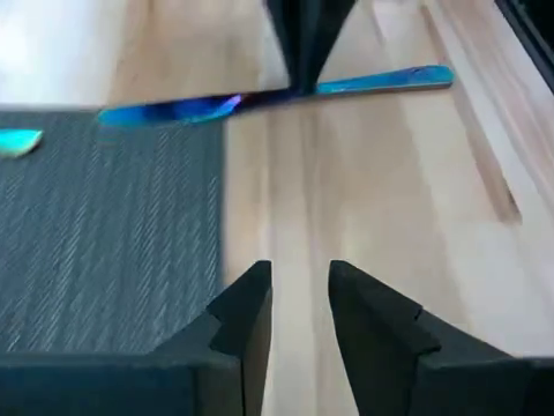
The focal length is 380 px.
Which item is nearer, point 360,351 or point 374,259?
point 360,351

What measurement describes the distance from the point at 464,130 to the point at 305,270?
140mm

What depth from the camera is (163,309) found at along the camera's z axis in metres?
0.15

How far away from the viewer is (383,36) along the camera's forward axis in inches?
10.79

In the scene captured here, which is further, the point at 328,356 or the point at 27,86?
the point at 27,86

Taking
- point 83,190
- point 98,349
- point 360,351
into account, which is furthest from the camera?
point 83,190

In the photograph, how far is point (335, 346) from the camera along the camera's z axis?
0.495 ft

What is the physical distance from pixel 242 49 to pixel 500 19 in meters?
0.21

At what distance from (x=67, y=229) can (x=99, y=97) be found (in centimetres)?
9.2

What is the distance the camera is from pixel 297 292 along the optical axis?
0.530 ft

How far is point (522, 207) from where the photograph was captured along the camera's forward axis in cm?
19.5

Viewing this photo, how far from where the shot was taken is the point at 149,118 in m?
0.21

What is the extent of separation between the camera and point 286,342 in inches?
5.91

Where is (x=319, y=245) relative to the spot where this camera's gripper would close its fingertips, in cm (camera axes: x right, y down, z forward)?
(1.2, -0.3, 6.5)

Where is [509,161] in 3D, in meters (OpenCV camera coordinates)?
(0.132, -0.026, 0.214)

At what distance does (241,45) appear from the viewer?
258 millimetres

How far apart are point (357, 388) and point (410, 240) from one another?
10.9 cm

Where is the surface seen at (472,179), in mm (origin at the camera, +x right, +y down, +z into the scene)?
(106, -15, 205)

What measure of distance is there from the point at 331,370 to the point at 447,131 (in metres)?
0.16

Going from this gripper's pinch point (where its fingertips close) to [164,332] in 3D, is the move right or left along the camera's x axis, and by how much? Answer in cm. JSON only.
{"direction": "left", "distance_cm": 5.2}

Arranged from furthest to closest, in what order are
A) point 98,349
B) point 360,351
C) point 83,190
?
point 83,190 → point 98,349 → point 360,351

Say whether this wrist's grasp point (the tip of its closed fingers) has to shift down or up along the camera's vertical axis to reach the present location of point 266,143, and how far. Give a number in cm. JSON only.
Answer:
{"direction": "up", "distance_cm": 5.6}

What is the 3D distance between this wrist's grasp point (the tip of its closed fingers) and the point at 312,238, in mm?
68

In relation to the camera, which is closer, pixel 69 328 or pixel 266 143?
pixel 69 328

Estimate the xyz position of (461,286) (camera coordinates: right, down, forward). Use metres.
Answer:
(0.083, 0.035, 0.169)

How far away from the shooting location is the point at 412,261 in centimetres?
17.4

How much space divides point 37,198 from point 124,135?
0.05 meters
